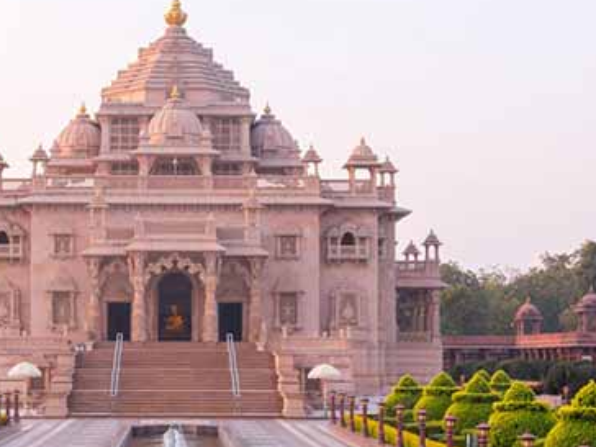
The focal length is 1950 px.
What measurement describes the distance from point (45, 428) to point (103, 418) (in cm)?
514

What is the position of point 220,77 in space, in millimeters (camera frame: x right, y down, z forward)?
(-2984, -5598, 74943)

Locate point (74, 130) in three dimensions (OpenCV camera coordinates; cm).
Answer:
(-842, -352, 7327)

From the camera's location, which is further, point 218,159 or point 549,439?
point 218,159

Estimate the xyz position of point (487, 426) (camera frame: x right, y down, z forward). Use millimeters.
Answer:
(2774, 2983, 28889)

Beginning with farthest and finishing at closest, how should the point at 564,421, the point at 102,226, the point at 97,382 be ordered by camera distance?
the point at 102,226
the point at 97,382
the point at 564,421

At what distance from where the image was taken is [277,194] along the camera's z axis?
6706 centimetres

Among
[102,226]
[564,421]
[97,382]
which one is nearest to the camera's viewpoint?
[564,421]

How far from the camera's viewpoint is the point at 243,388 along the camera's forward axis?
53817 millimetres

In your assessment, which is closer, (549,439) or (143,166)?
(549,439)

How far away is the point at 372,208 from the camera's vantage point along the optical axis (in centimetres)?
6850

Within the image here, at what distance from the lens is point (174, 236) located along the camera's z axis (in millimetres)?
63032

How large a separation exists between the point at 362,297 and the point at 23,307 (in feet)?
38.5

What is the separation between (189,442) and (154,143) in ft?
93.5

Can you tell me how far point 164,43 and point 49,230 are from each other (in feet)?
39.3

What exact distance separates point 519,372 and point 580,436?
36399mm

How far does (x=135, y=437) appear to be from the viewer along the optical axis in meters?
42.3

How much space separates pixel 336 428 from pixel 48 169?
30.2m

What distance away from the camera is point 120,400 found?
52353 mm

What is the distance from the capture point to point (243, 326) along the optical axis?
66.4 m

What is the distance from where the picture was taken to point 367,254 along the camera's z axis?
68.1 m

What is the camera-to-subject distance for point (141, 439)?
41853mm
